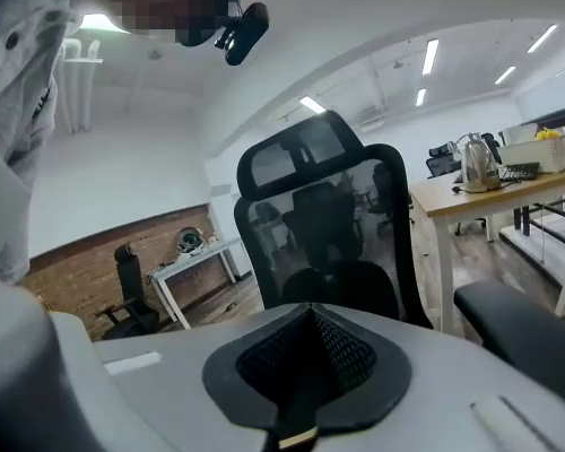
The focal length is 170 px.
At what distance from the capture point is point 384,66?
8.090 ft

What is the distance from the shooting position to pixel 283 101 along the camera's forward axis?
5.877 feet

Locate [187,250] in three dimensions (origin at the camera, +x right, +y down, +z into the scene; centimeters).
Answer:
(-115.3, 29.2, 197.9)

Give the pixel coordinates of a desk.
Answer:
(493, 197)

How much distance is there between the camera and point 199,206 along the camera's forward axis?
2814 millimetres

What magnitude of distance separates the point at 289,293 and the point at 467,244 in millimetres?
1899

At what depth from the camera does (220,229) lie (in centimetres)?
285.5

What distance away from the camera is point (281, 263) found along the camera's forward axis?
48.6cm

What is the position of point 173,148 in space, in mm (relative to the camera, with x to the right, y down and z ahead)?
(-1793, -1210, 2453)

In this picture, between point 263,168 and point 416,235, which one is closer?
point 263,168

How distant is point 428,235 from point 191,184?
3560mm

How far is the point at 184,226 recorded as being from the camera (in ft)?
8.54

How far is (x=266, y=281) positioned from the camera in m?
0.51

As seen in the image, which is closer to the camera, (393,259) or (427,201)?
(393,259)

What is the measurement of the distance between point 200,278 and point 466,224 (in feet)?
12.76

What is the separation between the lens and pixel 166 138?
93.40 inches

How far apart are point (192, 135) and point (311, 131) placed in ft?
10.32

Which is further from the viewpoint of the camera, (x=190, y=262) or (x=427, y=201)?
(x=190, y=262)
